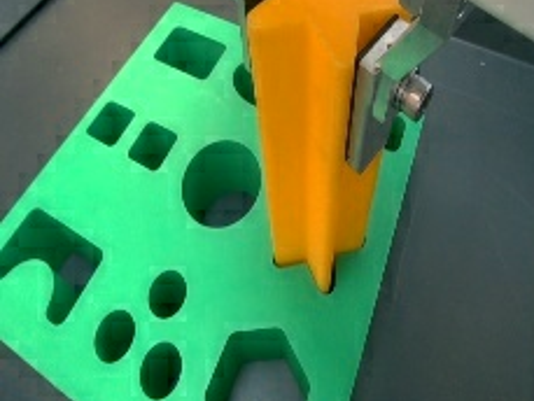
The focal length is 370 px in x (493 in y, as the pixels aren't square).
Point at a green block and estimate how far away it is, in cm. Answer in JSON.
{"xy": [159, 329], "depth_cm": 19.5}
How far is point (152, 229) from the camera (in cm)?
22.2
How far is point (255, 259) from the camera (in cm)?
21.2
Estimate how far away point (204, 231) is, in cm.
22.1
